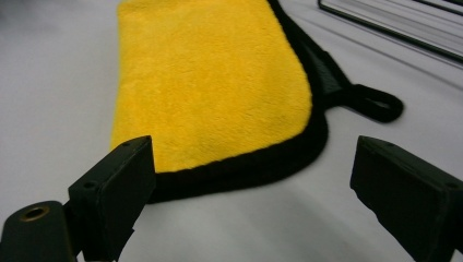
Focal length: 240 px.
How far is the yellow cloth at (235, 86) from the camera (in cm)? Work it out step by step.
True size ≈ 14.0 cm
Endpoints: (120, 86), (308, 86)
Size in pixels = 308 − 120 = 188 px
Distance from the camera = focal length × true size ÷ size in pixels = 240 × 14.0 ÷ 188 = 17.9 cm
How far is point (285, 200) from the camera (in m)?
0.138
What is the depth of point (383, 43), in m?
0.203
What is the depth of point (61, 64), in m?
0.227
